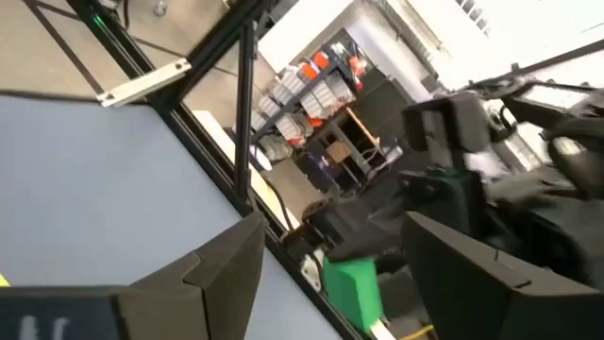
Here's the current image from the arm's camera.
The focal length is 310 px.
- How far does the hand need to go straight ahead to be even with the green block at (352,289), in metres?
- I'd say 0.038 metres.
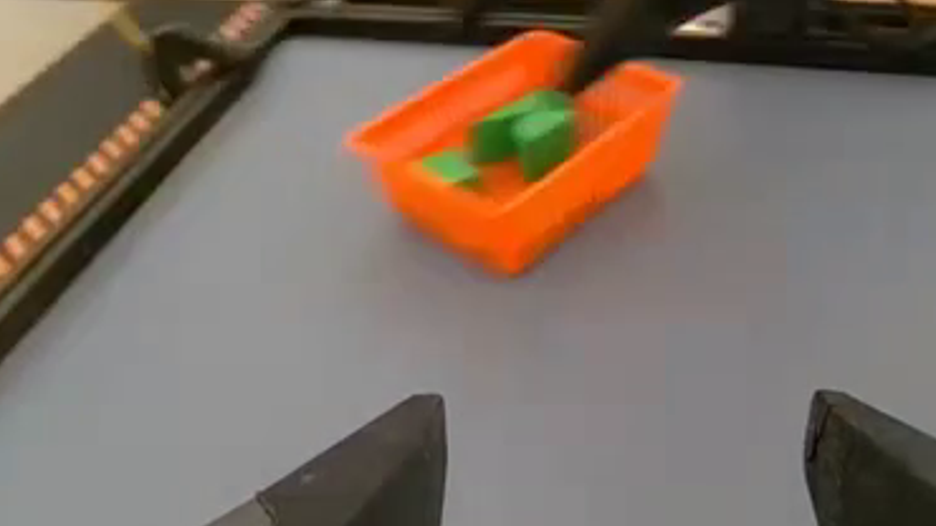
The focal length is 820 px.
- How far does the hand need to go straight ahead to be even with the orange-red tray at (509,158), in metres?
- I'd say 0.394 metres.
